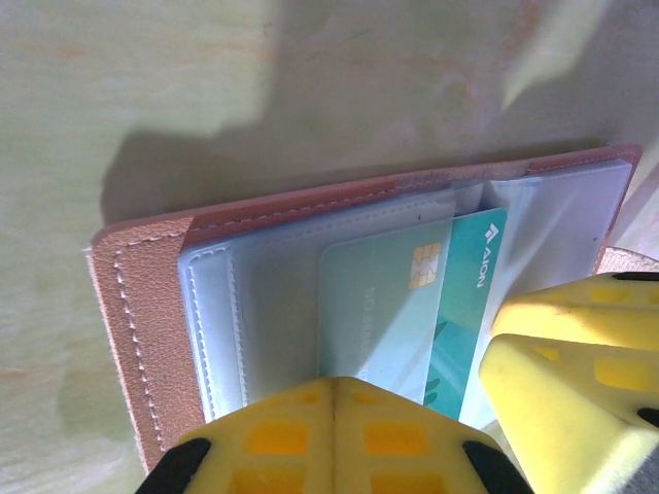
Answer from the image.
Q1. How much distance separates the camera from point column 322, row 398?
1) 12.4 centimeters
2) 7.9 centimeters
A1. 2)

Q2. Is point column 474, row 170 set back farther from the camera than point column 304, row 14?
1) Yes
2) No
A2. 1)

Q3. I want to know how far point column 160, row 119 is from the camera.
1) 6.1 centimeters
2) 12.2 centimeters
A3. 1)

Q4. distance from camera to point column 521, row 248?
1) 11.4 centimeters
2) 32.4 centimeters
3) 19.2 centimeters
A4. 1)

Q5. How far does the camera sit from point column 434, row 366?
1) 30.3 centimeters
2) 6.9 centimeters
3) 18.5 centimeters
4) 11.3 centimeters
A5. 4)

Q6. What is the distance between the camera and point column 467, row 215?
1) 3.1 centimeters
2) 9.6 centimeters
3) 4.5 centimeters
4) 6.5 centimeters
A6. 2)

